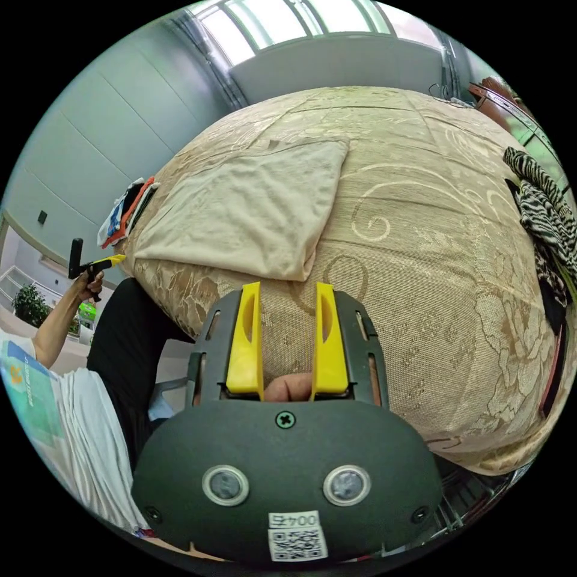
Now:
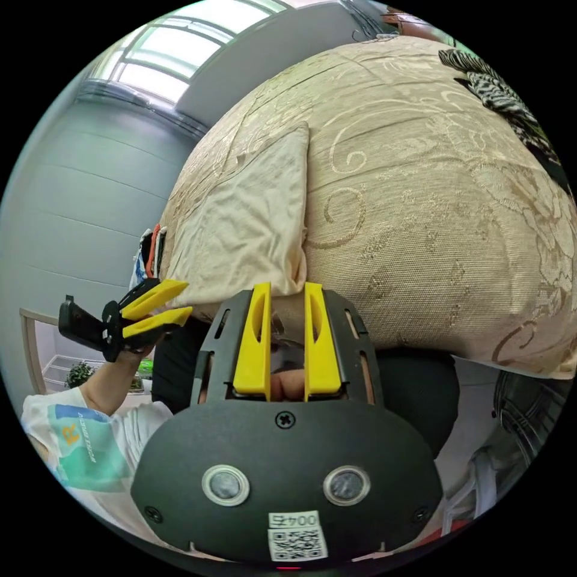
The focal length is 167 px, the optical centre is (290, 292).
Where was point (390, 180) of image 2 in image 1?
[402, 272]
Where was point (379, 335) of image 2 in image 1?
hidden
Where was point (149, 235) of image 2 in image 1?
[140, 185]
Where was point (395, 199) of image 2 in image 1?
[397, 297]
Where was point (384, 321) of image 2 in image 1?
hidden
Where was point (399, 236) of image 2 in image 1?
[384, 338]
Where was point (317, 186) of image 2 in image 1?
[329, 237]
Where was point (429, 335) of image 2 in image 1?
hidden
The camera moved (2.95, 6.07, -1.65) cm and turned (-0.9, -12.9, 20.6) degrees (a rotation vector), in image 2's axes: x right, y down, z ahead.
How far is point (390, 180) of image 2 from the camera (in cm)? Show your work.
In image 1: (402, 272)
Lens distortion: too large to triangulate
Depth ≈ 16.2 cm
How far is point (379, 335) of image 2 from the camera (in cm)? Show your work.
In image 1: hidden, so can't triangulate
Depth ≈ 16.4 cm
